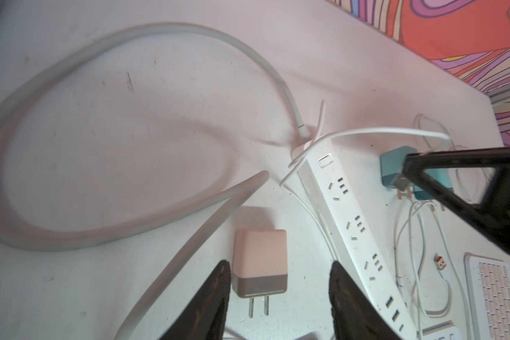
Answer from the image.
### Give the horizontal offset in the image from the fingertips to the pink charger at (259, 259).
Left: 0.014 m

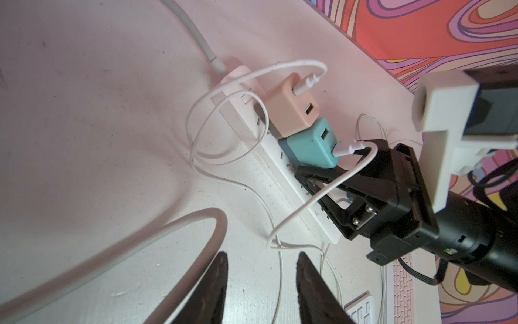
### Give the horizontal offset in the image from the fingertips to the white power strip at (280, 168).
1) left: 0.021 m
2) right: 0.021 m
2

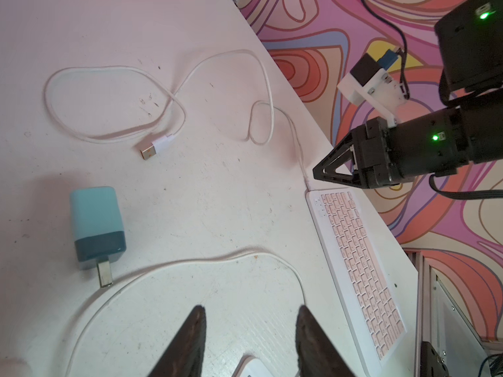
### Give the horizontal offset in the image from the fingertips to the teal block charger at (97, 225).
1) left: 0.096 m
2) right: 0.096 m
1

